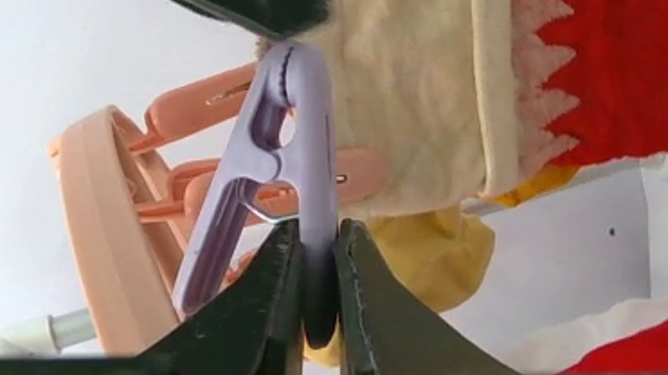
[request] Give the depth of the lilac clip peg at pixel [290, 80] relative to the camera. No need to be exact. Spell it out.
[reply] Thirteen centimetres.
